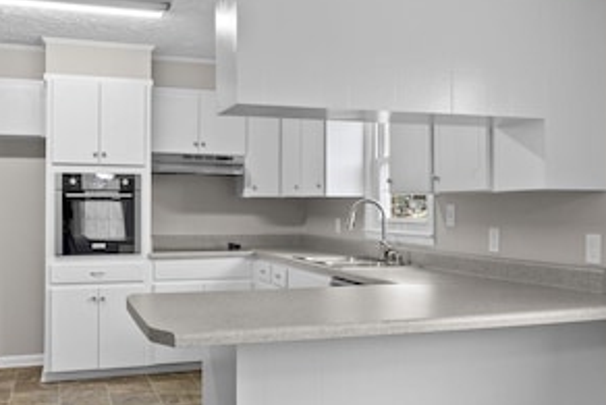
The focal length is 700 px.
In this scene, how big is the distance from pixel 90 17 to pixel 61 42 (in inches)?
26.8

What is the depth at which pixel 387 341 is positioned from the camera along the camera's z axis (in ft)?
8.07

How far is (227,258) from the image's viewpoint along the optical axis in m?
5.40

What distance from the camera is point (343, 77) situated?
8.07 ft

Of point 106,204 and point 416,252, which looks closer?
point 416,252

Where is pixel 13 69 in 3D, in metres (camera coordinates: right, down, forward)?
(-2.13, -0.98, 5.16)

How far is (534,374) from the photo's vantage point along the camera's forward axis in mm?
2684

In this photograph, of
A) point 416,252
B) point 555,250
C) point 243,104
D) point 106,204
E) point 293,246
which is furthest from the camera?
point 293,246

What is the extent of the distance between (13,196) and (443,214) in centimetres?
334

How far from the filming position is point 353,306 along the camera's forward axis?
8.10 ft

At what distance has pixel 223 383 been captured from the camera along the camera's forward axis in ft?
7.98

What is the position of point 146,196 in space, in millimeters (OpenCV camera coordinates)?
(-1149, -44, 5133)

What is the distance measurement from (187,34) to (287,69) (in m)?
2.67

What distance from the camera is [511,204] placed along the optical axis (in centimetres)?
337

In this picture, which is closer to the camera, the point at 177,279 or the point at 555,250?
the point at 555,250

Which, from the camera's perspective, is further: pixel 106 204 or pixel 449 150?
pixel 106 204

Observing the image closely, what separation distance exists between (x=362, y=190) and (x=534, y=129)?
2781mm

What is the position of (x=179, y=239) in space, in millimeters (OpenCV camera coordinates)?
(-1043, 317, 5911)

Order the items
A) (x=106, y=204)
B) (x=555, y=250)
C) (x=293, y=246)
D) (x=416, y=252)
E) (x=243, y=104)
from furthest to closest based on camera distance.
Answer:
1. (x=293, y=246)
2. (x=106, y=204)
3. (x=416, y=252)
4. (x=555, y=250)
5. (x=243, y=104)

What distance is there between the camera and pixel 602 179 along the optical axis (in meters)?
2.84

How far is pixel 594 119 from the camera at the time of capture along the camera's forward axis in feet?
9.29

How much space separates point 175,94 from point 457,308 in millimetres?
3590

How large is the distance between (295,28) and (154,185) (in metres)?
3.71
